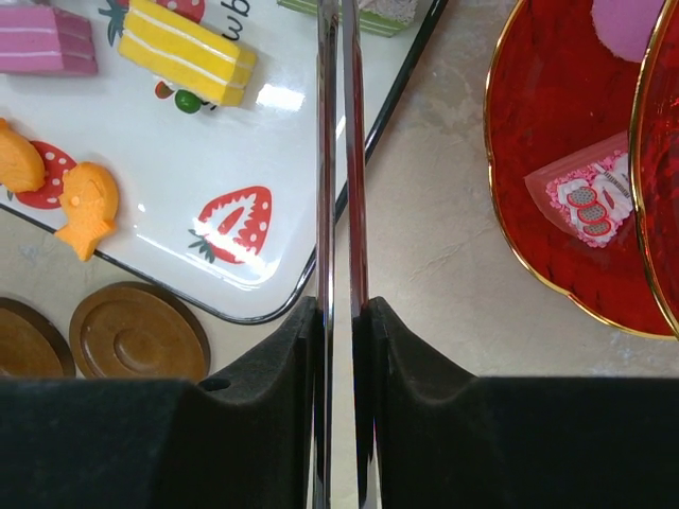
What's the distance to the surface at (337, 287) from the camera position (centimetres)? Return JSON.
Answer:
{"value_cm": 29}
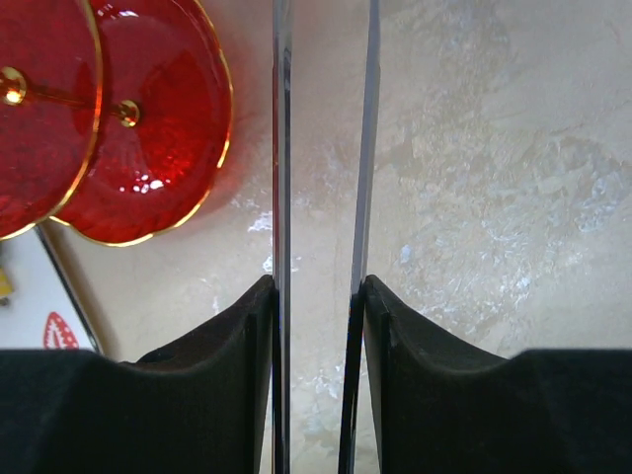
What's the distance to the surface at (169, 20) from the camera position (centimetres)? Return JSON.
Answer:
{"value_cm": 33}
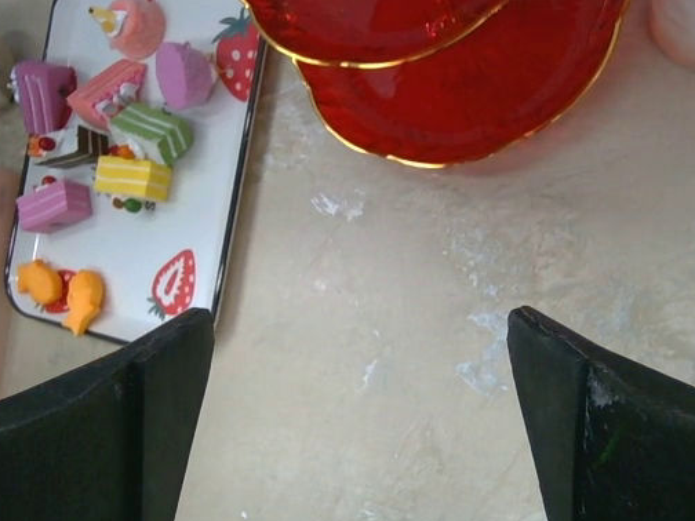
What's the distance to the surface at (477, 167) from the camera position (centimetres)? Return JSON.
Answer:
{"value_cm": 38}
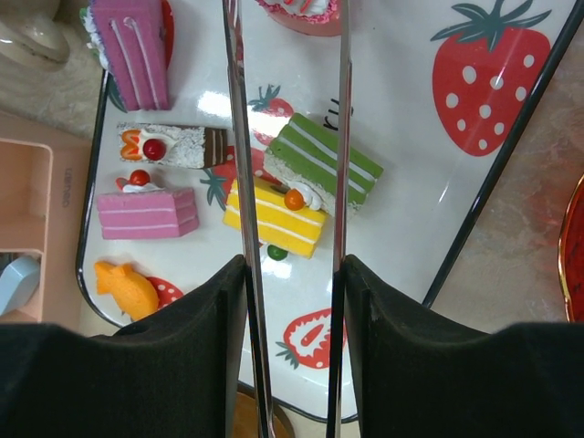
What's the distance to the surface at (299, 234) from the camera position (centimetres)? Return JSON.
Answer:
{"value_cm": 23}
